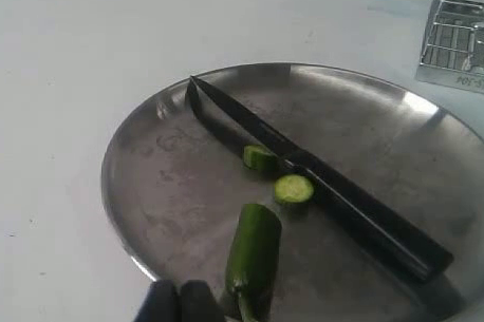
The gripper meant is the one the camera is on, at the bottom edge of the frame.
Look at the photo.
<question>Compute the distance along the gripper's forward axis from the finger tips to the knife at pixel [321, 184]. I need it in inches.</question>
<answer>Approximately 8.0 in.</answer>
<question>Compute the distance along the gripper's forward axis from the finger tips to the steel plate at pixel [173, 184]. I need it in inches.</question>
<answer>Approximately 8.6 in.</answer>
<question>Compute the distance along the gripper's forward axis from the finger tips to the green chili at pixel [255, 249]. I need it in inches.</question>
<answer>Approximately 5.7 in.</answer>
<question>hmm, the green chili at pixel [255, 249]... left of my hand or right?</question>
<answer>Right.</answer>
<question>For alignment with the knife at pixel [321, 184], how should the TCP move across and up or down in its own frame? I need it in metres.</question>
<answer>0.092 m right, 0.045 m down.</answer>
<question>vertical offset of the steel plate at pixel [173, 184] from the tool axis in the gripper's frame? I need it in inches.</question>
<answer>2.0 in down.</answer>
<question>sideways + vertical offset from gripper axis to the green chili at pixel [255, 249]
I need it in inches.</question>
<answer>1.7 in right, 2.4 in down.</answer>
